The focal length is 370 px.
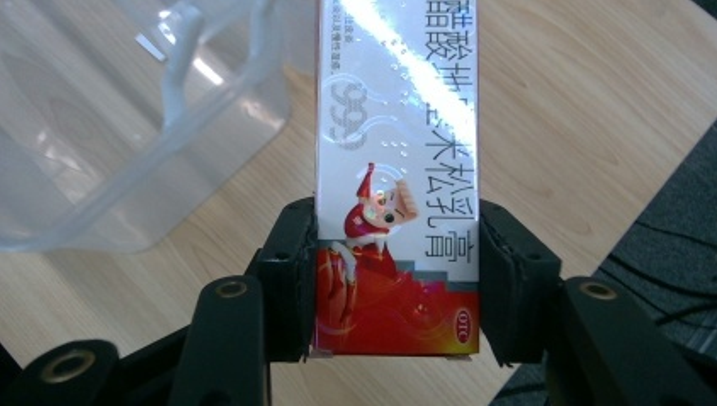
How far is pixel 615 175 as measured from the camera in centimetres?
30.3

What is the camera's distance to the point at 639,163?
1.005 ft

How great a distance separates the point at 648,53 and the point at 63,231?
501 millimetres

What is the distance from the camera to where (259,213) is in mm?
277

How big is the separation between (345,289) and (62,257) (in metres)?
0.268

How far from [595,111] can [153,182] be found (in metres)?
0.364

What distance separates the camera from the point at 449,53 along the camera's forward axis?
0.317 ft

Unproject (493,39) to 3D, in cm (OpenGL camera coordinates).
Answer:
(11.8, 14.2, -32.0)

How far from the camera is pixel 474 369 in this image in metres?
0.264

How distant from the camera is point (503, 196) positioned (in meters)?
0.293

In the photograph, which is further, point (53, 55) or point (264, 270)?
point (53, 55)

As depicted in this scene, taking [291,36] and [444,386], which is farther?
[291,36]

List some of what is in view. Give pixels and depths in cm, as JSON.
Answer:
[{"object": "carton", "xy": [398, 169], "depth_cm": 9.4}]

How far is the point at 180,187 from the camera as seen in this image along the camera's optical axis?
276mm

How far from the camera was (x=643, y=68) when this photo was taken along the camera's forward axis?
12.78 inches

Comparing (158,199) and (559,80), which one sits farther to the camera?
(559,80)

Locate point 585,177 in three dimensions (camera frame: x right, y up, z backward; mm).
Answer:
(186, 21, -301)

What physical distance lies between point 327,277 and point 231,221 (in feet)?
0.662
